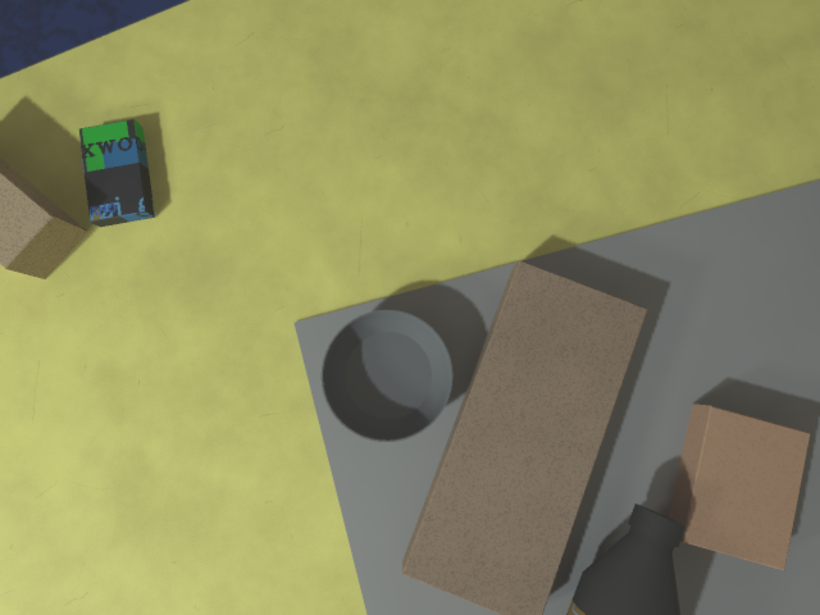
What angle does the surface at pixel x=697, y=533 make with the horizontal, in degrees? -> 0°
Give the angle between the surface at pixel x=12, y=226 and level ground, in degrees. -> 0°
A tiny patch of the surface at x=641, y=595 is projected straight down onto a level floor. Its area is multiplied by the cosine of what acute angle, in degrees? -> 30°
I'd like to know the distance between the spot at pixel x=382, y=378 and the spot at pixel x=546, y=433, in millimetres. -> 112 millimetres
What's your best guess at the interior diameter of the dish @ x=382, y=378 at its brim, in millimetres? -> 81 millimetres
